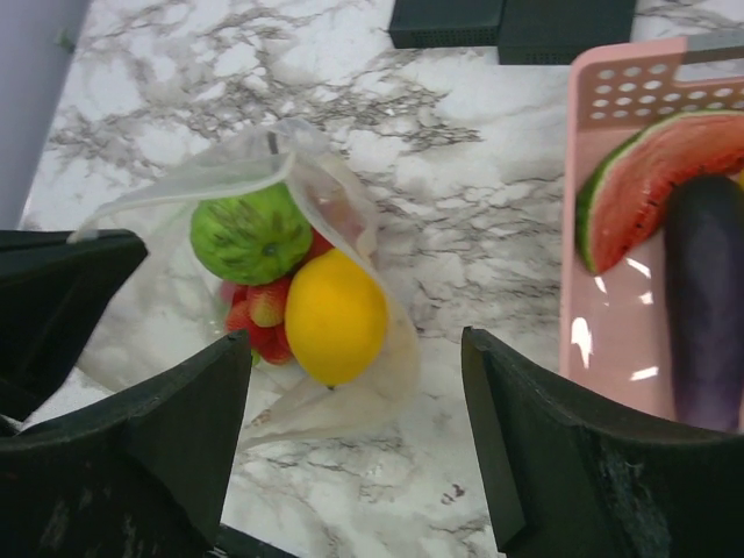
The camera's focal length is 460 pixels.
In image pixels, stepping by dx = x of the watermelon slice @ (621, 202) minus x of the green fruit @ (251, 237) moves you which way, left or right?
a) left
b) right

b

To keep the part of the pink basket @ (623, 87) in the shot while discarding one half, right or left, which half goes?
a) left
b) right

a

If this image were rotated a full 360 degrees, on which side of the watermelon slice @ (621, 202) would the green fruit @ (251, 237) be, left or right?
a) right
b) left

b

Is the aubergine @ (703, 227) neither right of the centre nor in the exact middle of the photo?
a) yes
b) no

b

